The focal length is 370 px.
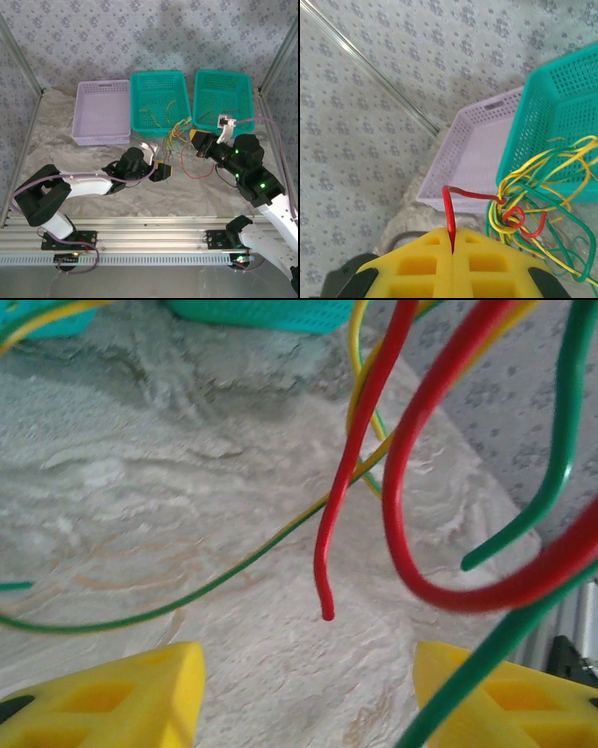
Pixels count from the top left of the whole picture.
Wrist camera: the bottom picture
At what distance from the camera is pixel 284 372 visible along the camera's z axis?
13.09 inches

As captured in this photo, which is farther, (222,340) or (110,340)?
(222,340)

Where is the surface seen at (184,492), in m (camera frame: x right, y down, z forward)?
(-0.071, -0.019, 0.219)

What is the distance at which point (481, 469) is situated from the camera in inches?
19.17

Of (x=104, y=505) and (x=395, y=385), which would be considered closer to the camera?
(x=104, y=505)

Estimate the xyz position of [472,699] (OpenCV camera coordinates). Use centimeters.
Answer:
(2.9, 3.0, 6.3)

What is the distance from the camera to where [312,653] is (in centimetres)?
21.7

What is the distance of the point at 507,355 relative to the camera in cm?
49.9

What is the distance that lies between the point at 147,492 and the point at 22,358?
99 mm

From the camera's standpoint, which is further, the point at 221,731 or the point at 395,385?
the point at 395,385

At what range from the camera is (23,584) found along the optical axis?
0.154 meters

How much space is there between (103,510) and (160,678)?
14.2cm

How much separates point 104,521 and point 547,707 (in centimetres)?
19.1

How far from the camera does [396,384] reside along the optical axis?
1.500 ft

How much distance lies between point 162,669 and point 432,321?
0.608 m

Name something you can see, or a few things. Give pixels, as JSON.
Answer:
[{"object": "green cable", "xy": [487, 664]}]

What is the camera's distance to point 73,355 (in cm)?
21.7

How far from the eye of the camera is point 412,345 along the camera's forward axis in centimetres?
56.5
